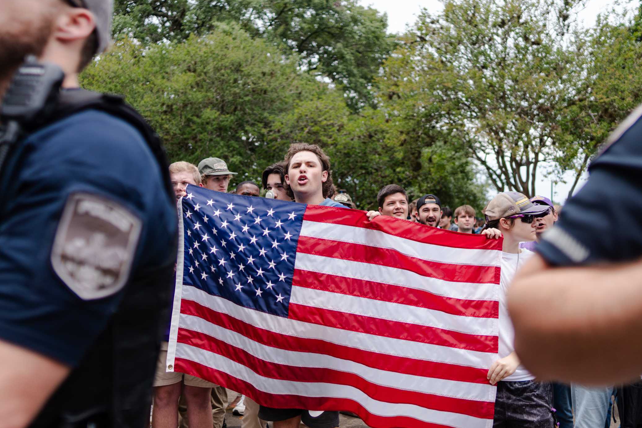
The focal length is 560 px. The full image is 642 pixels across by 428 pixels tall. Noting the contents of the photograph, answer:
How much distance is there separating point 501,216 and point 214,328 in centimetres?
234

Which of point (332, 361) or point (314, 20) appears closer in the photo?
point (332, 361)

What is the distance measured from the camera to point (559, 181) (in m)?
20.0

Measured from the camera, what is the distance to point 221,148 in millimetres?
19827

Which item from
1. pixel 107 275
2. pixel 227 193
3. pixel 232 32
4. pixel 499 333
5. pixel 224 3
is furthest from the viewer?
pixel 224 3

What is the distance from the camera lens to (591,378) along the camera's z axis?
24.2 inches

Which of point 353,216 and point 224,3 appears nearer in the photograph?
point 353,216

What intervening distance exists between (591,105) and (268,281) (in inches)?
622

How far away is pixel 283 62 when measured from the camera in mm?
23190

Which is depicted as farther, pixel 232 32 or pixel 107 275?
pixel 232 32

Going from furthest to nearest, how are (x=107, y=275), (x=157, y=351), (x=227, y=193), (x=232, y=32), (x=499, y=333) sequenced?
1. (x=232, y=32)
2. (x=227, y=193)
3. (x=499, y=333)
4. (x=157, y=351)
5. (x=107, y=275)

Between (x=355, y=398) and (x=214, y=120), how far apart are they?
17.2m

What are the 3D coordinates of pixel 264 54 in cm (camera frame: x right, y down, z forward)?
(-222, -625, 2181)

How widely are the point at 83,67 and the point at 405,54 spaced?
20.1 meters

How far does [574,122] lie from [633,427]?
15.1m

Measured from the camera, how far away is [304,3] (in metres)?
30.1

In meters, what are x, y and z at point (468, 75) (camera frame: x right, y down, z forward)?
(4.82, -4.52, 18.13)

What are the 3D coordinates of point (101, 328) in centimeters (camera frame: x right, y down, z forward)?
(-36, 19, 91)

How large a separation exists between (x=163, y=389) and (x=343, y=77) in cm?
2765

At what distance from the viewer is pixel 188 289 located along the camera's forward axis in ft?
14.6

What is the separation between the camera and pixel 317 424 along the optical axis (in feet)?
13.0

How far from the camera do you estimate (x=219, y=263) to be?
4363 mm

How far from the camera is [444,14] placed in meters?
19.2
